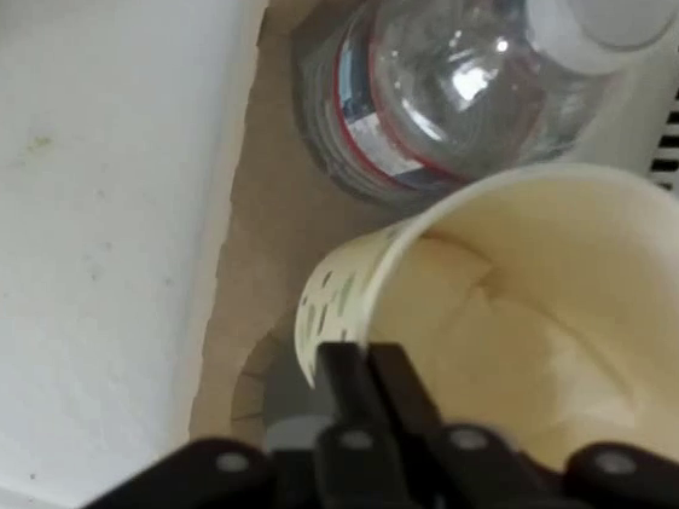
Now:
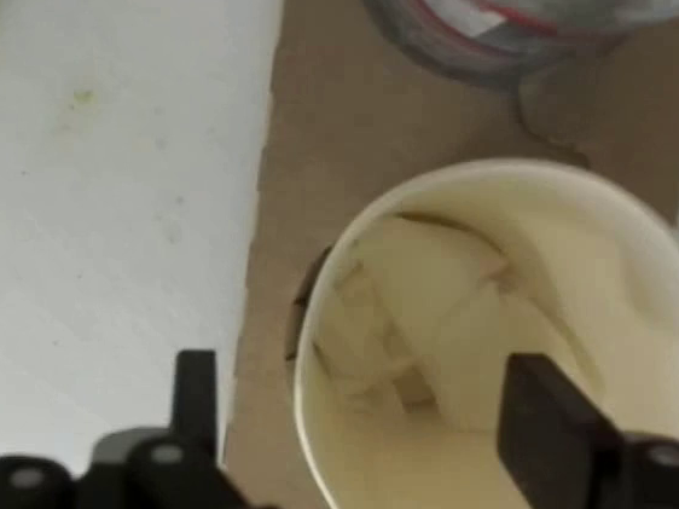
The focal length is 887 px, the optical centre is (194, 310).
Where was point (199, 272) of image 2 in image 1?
[113, 310]
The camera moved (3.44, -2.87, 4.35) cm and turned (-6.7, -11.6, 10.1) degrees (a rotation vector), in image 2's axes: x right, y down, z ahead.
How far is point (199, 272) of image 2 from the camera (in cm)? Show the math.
In image 1: (113, 310)
Lens distortion: small
Corrected for the turn = (113, 310) rotated by (6.7, 11.6, -10.1) degrees = (285, 204)
Disparity in x = 285 - 199 = 86 px
Pixels from centre = 285 - 194 = 91 px
Depth = (focal length * move right - pixels from centre * move ahead) / disparity = (887 * 3.44 - 91 * 4.35) / 86 = (3051.28 - 395.85) / 86 = 2655.43 / 86 = 30.9 cm
